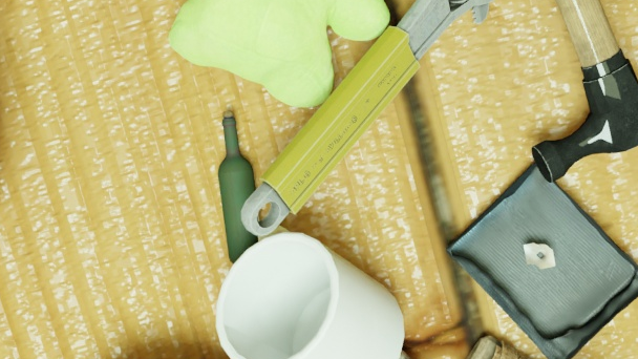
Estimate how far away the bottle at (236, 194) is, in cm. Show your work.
Opposite edges: (228, 110), (245, 250)
True size ~ 9.8 cm
Size in pixels = sqrt((245 - 228)**2 + (250 - 110)**2) = 141 px
Focal length ~ 960 px
Distance = focal length * true size / size in pixels = 960 * 9.8 / 141 = 66.7 cm
